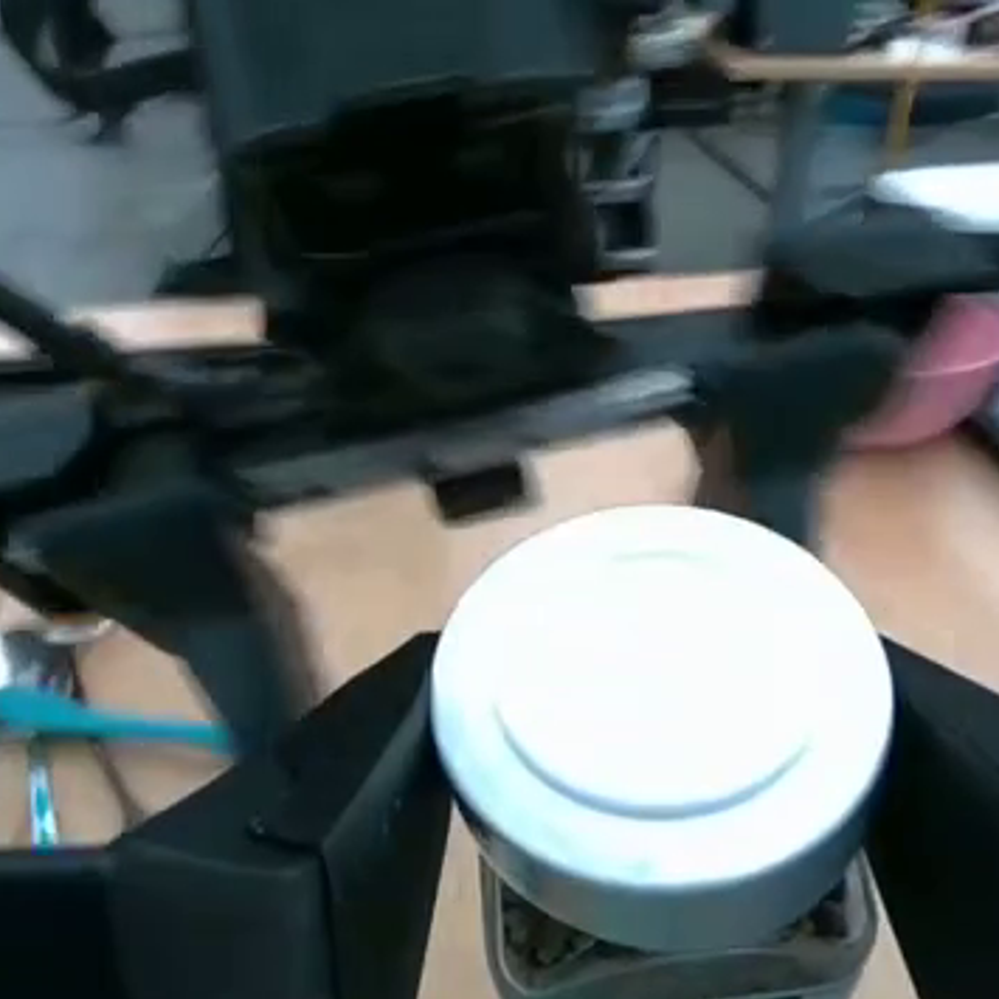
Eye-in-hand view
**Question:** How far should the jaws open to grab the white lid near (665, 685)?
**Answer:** That'd be about 4.2 cm.

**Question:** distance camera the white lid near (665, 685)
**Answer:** I'd say 8.4 cm.

